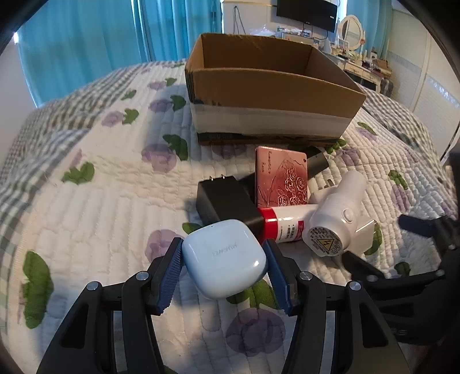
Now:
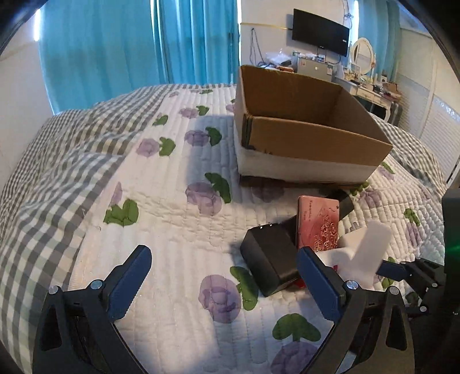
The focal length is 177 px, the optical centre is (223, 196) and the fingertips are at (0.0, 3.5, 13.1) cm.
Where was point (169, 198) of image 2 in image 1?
[123, 158]
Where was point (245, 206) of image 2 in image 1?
[204, 164]
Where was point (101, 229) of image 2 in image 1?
[57, 186]
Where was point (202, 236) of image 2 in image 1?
[156, 193]
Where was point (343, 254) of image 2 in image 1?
[314, 209]
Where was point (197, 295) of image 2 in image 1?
[144, 248]
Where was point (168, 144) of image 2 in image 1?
[132, 114]
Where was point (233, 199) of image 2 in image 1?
[190, 157]
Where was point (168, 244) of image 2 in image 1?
[118, 200]
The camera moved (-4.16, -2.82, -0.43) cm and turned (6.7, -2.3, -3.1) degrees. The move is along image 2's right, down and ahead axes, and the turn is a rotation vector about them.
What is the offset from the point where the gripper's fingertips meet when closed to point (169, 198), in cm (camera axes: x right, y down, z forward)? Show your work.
In image 1: (123, 158)
Lens distortion: too large to triangulate
Estimated depth ≈ 18.4 cm
Right of the camera ≈ -5.8 cm
Down from the camera ≈ 0.1 cm
From the fingertips = (right, down, depth) - fingertips = (-5.8, 0.1, 18.4) - (0.0, 3.5, 13.1) = (-5.8, -3.4, 5.3) cm
Between the fingers? no
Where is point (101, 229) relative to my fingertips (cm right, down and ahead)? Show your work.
In image 1: (57, 186)
Lens distortion: too large to triangulate
Estimated depth ≈ 11.4 cm
Right of the camera ≈ -9.6 cm
Down from the camera ≈ 2.5 cm
From the fingertips = (right, down, depth) - fingertips = (-9.6, 2.5, 11.4) - (0.0, 3.5, 13.1) = (-9.6, -1.0, -1.7) cm
Between the fingers? no
